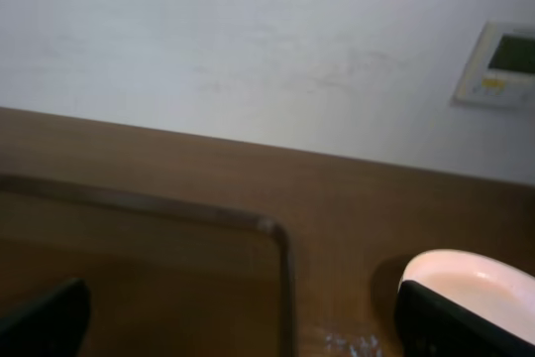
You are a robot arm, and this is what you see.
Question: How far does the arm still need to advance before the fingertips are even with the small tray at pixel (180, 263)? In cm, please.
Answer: Roughly 19.3 centimetres.

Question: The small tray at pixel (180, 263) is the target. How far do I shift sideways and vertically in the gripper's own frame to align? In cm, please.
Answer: It's 6.3 centimetres left and 14.7 centimetres down in the gripper's frame.

